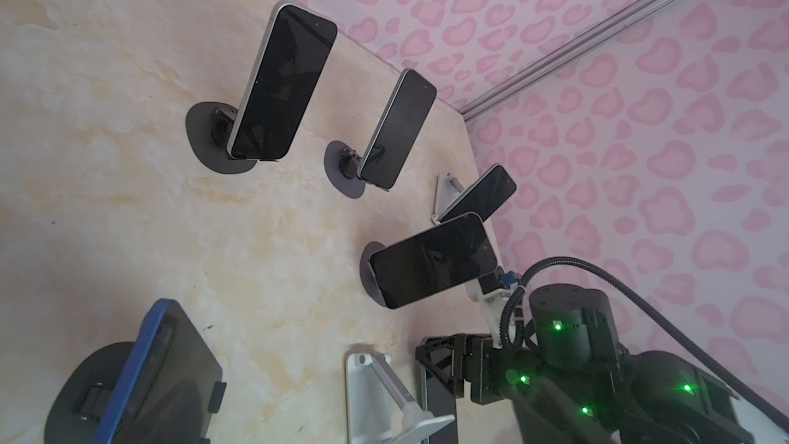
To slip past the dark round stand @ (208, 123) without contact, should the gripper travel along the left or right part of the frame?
right

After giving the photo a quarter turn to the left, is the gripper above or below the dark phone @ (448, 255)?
below

